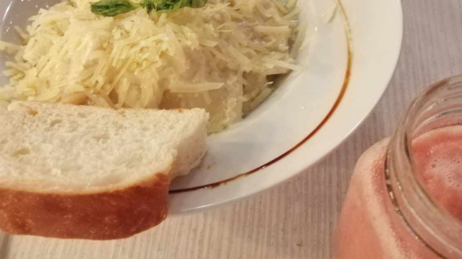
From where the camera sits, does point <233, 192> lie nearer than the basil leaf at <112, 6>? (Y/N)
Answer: Y.
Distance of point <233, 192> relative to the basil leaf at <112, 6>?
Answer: About 14.6 cm.
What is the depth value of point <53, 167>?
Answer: About 40.0 cm.
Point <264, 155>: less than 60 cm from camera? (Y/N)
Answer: Y.
